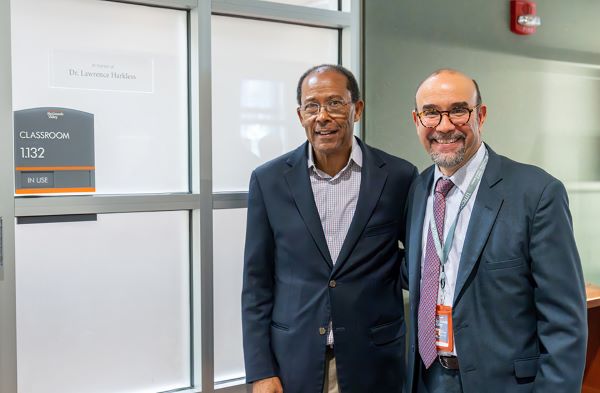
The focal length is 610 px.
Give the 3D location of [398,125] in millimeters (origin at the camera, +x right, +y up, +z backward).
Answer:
(448, 323, -2795)

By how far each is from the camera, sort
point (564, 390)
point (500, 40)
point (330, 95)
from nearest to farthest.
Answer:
point (564, 390) → point (330, 95) → point (500, 40)

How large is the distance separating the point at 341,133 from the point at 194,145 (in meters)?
0.67

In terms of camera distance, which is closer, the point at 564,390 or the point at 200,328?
the point at 564,390

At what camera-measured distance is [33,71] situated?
2.14m

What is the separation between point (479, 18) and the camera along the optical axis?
10.00 ft

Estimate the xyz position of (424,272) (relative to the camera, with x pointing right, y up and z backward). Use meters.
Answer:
(0.37, -0.22, -1.82)

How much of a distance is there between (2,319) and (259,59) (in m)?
1.39

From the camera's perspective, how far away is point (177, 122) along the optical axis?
7.95 ft

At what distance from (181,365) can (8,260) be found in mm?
810

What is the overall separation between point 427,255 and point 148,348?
47.7 inches

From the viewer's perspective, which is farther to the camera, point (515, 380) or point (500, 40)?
point (500, 40)

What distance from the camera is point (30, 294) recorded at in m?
2.15

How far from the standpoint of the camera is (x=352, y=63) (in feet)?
8.84

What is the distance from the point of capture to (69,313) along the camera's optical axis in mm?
2229

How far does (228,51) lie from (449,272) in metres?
1.31

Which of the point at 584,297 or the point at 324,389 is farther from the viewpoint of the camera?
the point at 324,389

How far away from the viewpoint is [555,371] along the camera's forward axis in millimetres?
1630

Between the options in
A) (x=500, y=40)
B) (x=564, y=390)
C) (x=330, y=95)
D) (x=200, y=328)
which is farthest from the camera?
(x=500, y=40)

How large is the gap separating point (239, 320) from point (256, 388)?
0.56 meters

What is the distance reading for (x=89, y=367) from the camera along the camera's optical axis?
228 centimetres

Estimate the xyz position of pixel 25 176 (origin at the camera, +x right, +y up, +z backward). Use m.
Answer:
(-0.93, 0.07, -2.08)

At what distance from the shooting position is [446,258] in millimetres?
1775
